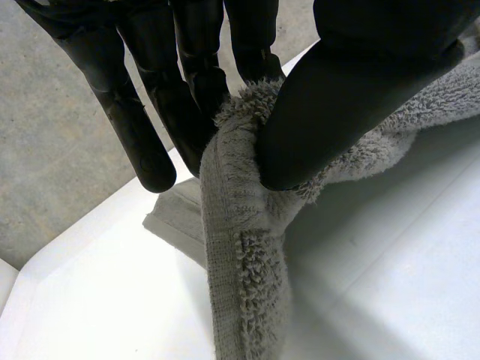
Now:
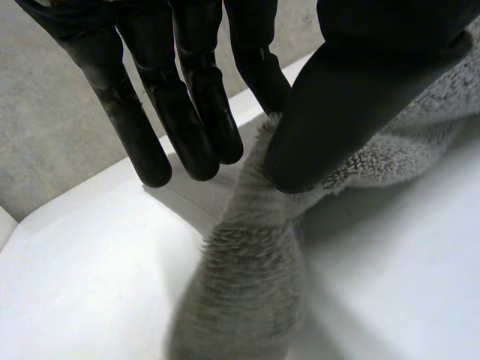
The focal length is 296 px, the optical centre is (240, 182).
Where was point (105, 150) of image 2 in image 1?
[97, 185]
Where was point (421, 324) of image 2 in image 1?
out of view
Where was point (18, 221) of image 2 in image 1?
[18, 269]
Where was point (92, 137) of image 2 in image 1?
[83, 174]
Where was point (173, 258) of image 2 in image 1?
[183, 301]
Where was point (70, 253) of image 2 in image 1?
[77, 303]
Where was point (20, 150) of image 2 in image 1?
[11, 197]
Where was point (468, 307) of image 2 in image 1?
out of view
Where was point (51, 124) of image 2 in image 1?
[39, 167]
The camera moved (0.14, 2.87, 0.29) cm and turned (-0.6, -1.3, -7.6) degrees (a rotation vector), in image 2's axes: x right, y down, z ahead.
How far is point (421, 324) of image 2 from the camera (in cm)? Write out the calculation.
Match in image 1: out of view, so can't triangulate
Depth by eye ≈ 13.2 cm
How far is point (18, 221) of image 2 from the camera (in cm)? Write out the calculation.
Match in image 1: (18, 269)
Lens distortion: small
Without the rotation = (18, 269) rotated by (0.6, 1.3, 7.6) degrees = (20, 235)
Shift in y = 235 - 221 = 14 px
Pixels from centre = 235 - 182 = 53 px
Depth = (focal length × move down - pixels from centre × move ahead) / shift = (296 × 2.87 - 53 × 0.29) / 14 = (849.52 - 15.37) / 14 = 834.15 / 14 = 59.6 cm
